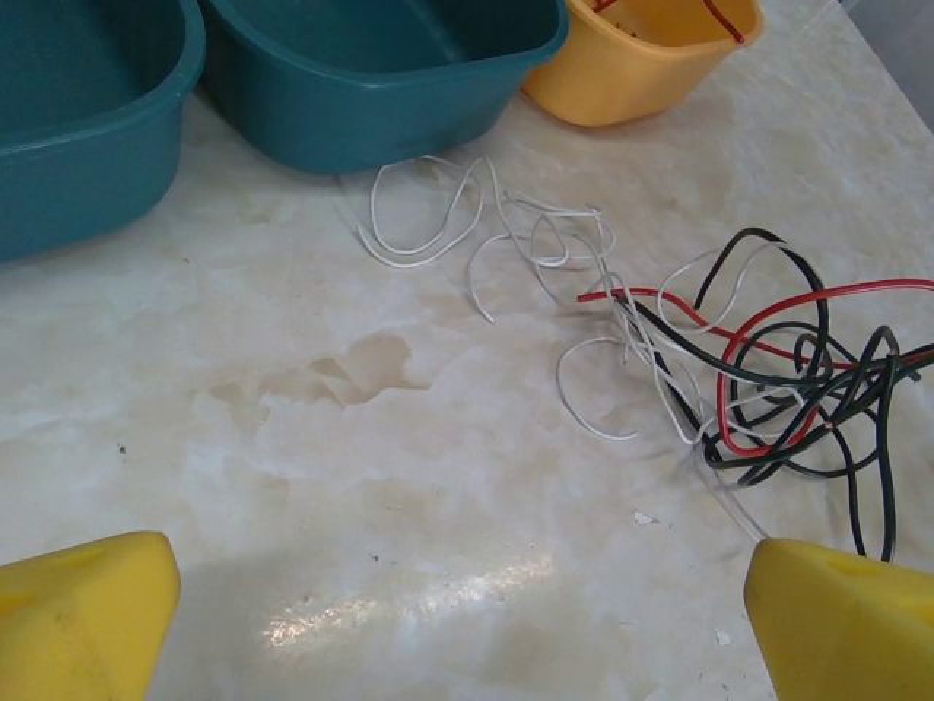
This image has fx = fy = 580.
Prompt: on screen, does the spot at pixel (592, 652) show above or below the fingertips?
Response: below

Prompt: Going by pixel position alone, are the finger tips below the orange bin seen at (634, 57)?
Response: yes

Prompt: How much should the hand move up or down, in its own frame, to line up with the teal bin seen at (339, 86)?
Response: 2.7 inches up

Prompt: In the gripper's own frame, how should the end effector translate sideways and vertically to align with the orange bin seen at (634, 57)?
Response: 3.3 inches to the right / 3.2 inches up

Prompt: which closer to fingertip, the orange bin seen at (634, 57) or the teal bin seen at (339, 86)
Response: the teal bin

